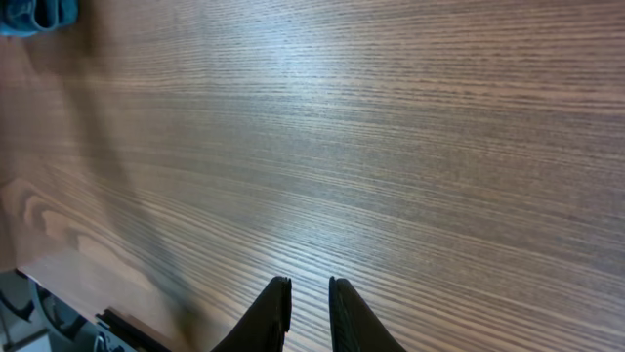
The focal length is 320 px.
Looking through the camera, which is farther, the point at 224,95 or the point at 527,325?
the point at 224,95

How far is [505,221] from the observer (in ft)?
0.634

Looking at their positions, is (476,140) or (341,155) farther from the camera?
(341,155)

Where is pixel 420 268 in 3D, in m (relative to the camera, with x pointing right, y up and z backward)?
(0.080, -0.067, -0.227)

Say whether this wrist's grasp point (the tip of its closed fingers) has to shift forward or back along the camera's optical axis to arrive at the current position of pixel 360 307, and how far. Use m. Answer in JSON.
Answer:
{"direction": "back", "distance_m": 0.023}

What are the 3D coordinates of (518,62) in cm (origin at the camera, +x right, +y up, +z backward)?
(11.6, 6.3, -17.5)

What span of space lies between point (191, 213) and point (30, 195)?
1.489ft

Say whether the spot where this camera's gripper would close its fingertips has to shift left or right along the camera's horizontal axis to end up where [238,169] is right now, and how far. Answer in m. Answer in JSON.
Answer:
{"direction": "left", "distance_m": 0.066}

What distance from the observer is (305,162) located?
259mm

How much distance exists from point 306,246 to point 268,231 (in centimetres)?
4.2

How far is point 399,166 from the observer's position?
0.723 ft

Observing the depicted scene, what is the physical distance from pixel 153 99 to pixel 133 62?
5.0cm

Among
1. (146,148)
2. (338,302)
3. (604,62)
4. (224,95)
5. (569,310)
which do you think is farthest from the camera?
(146,148)

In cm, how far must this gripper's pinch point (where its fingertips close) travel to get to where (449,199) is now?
14.7

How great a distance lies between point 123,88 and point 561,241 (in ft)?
1.412

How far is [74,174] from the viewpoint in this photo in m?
0.475

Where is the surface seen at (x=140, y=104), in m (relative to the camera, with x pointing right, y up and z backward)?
(-0.192, 0.081, -0.357)

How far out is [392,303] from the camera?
0.244 metres

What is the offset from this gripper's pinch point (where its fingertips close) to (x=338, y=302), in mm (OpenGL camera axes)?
(8, 3, 15)

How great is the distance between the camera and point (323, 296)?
0.910 ft

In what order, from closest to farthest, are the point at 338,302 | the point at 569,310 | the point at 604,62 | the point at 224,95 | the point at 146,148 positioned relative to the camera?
the point at 338,302
the point at 604,62
the point at 569,310
the point at 224,95
the point at 146,148

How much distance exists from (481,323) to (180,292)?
1.095ft

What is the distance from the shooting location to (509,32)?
174 millimetres

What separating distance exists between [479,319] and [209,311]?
28.6 centimetres

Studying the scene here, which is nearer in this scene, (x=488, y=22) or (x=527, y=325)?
(x=488, y=22)

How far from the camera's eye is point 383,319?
0.824 feet

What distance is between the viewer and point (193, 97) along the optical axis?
31.0 cm
